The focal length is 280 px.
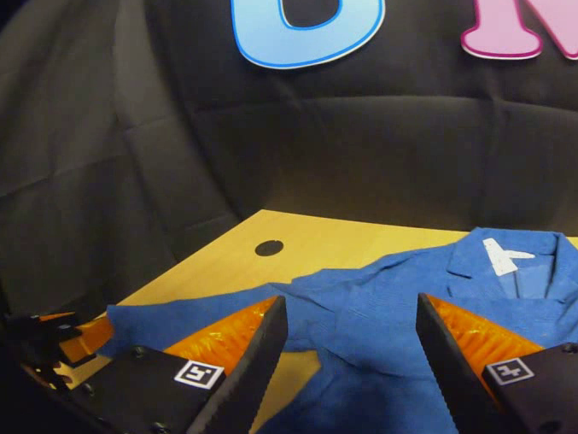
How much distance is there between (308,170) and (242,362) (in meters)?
0.46

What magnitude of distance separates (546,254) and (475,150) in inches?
8.64

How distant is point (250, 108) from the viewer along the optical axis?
46.8cm

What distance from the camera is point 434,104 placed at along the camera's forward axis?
319 millimetres

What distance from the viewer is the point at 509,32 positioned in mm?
186

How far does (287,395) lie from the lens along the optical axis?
0.722 feet

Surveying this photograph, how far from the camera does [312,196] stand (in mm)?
546

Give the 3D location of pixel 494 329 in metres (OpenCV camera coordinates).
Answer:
(0.085, 0.060, 0.085)

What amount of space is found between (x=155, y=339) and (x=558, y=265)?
57.1cm

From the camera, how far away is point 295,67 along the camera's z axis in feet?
1.27

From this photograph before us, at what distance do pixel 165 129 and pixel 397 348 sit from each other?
1.950 feet

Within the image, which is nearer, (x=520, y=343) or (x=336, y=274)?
(x=520, y=343)

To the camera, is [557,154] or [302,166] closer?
[557,154]

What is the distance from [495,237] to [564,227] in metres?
0.15

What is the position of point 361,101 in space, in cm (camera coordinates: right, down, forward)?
(10.7, -20.6, 38.0)

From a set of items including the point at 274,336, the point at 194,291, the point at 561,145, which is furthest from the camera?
the point at 194,291

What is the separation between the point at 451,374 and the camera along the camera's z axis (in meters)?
0.08

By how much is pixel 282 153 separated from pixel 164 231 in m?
0.38

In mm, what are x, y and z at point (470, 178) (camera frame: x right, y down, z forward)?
(280, -64, 352)

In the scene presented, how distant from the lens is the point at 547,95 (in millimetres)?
204

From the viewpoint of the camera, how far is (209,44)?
1.325 feet

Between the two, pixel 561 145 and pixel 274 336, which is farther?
pixel 561 145

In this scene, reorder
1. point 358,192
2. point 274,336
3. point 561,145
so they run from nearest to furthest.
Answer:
point 274,336
point 561,145
point 358,192
